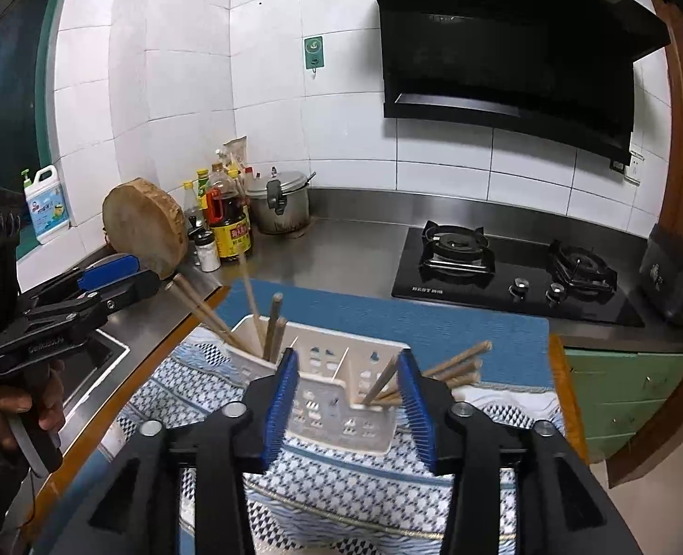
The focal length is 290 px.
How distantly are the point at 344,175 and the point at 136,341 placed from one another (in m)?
0.862

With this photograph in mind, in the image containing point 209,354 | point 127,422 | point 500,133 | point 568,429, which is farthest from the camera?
point 500,133

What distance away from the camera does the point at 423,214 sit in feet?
3.193

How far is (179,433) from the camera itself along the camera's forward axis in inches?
2.75

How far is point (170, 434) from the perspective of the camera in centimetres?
6.9

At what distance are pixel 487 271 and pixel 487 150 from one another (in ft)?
1.438

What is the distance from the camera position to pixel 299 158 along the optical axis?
1.027 meters

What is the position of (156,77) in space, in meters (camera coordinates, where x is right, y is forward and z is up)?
(-0.576, 0.590, 0.627)

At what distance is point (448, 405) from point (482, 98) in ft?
3.036

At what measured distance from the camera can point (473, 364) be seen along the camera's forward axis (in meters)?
0.171

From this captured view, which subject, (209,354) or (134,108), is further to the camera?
(134,108)

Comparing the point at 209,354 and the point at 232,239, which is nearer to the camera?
the point at 209,354

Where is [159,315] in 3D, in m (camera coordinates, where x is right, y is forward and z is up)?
(-0.450, 0.606, -0.091)

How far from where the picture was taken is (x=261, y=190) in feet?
2.880

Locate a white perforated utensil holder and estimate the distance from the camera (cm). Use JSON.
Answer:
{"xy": [341, 415], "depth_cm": 27.4}

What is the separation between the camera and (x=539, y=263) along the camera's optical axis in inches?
28.95

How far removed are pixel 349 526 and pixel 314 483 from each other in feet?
0.231

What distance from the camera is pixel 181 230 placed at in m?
0.672
